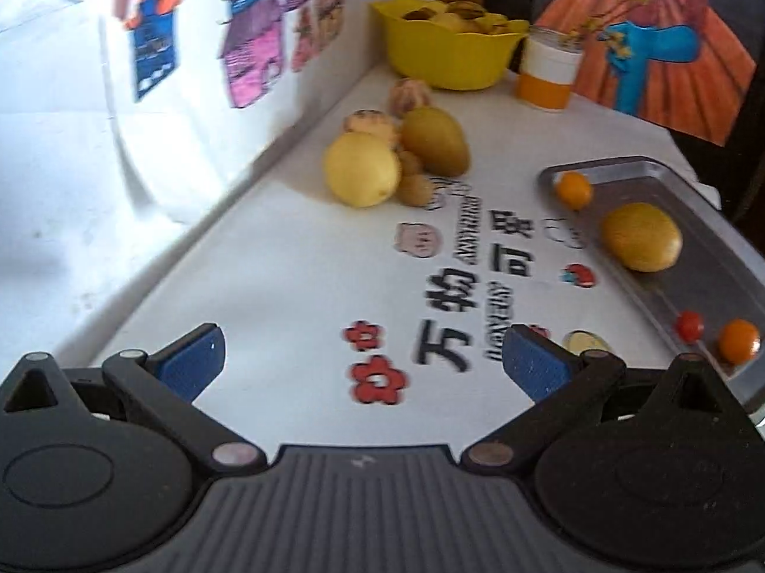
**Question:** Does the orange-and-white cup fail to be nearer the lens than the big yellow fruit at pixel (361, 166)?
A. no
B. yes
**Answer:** B. yes

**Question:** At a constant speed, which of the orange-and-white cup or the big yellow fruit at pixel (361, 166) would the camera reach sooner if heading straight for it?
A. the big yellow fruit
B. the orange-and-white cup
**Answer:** A. the big yellow fruit

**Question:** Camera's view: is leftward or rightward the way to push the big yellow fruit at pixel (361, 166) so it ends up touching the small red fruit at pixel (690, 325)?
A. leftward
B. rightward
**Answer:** B. rightward

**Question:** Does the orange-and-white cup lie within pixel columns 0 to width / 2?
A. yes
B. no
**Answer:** B. no

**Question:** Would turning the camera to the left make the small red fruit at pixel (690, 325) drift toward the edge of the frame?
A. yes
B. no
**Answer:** A. yes

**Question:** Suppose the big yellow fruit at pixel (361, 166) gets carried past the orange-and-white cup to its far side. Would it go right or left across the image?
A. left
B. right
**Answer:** B. right

